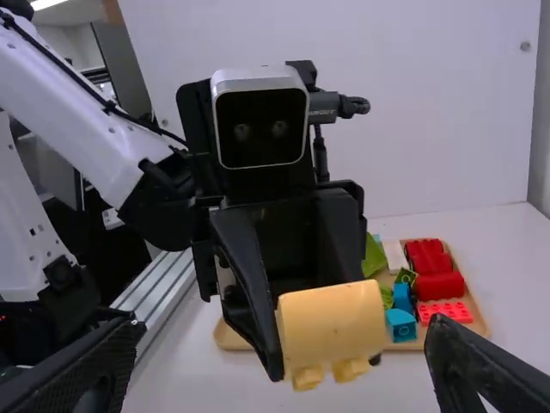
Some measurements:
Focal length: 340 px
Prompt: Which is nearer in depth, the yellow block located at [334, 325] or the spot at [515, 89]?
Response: yellow block located at [334, 325]

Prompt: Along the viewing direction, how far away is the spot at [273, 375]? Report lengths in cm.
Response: 11.8

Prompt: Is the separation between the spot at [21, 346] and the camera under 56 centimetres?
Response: yep

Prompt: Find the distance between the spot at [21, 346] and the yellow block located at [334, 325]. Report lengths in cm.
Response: 41.5

